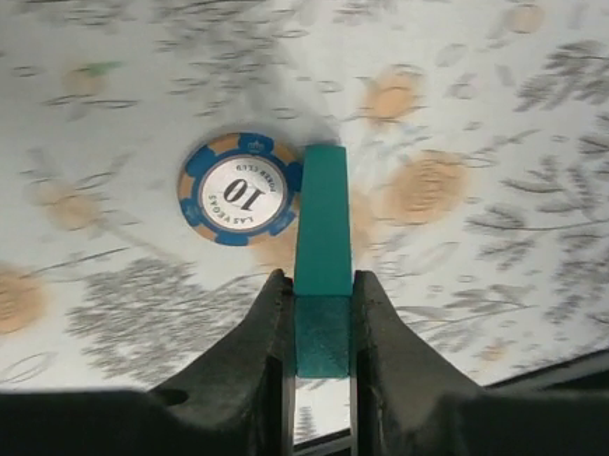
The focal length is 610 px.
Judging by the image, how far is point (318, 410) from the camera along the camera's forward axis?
0.860 ft

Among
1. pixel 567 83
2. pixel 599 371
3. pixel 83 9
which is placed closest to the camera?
pixel 83 9

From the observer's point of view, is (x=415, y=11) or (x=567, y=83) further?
(x=567, y=83)

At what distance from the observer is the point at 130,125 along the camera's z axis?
0.176 meters

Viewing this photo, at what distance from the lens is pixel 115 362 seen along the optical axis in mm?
223

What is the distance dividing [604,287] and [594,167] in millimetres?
66

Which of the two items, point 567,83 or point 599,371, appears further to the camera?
point 599,371

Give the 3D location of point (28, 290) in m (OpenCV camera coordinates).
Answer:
(-0.089, 0.020, 0.199)

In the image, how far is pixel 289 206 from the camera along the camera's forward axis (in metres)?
0.200

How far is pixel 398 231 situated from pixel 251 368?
0.456 feet

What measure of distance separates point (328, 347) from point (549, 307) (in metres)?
0.157

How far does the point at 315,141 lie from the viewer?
192 millimetres

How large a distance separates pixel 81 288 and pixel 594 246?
0.649 ft

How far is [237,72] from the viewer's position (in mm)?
174

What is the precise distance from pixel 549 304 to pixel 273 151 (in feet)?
0.478

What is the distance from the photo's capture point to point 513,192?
0.220 metres

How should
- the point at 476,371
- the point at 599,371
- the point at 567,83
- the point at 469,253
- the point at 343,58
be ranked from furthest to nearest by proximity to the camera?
1. the point at 599,371
2. the point at 476,371
3. the point at 469,253
4. the point at 567,83
5. the point at 343,58

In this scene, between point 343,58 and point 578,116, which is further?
point 578,116

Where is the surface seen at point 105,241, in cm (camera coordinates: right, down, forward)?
(-6.3, 0.4, 19.5)

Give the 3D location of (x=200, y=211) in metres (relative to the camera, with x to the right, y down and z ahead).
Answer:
(-0.033, -0.005, 0.194)

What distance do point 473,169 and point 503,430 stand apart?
0.188 m

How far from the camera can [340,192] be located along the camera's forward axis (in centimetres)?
17.1

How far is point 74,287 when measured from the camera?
202 mm
